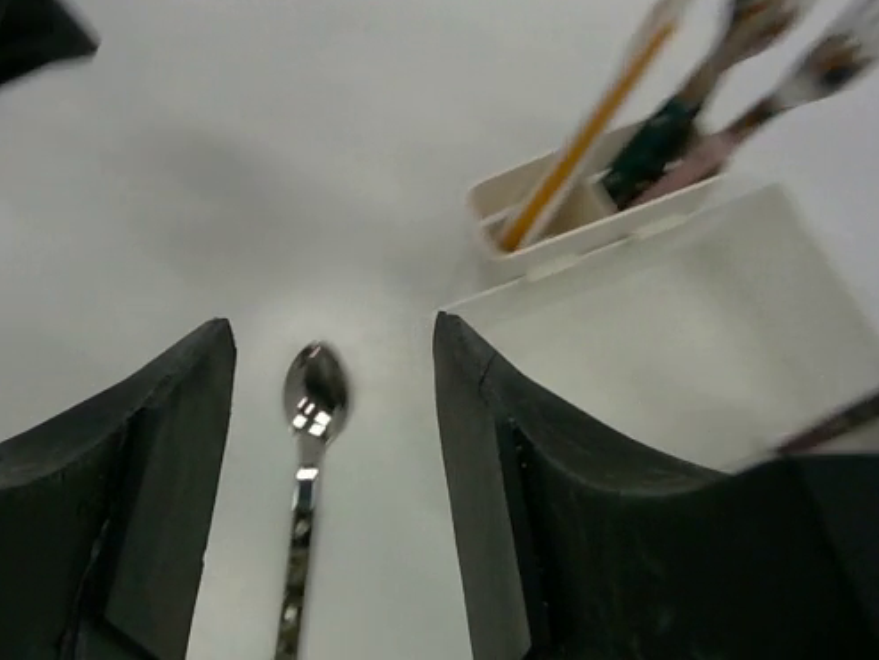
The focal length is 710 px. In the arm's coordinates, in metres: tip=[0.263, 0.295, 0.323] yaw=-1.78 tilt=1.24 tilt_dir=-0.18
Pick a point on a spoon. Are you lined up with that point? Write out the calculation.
Spoon: at (315, 388)
Going straight down, the gripper lands at: (393, 446)
Error right in the picture ≈ -0.046 m
Error up in the picture ≈ 0.033 m
Picture right, in the arm's axes = (cos(yaw), sin(yaw)) = (cos(-1.78), sin(-1.78)) = (-0.208, -0.978)
Picture up, in the arm's axes = (-sin(yaw), cos(yaw)) = (0.978, -0.208)
Move = error right × picture right + error up × picture up = -0.046 × (-0.208, -0.978) + 0.033 × (0.978, -0.208) = (0.042, 0.038) m
Target = tip + move = (0.263, 0.295) + (0.042, 0.038) = (0.305, 0.333) m
Distance to move = √(0.042² + 0.038²) = 0.057 m
Lined up (within 0.02 m)? 0.057 ≥ 0.02, so no
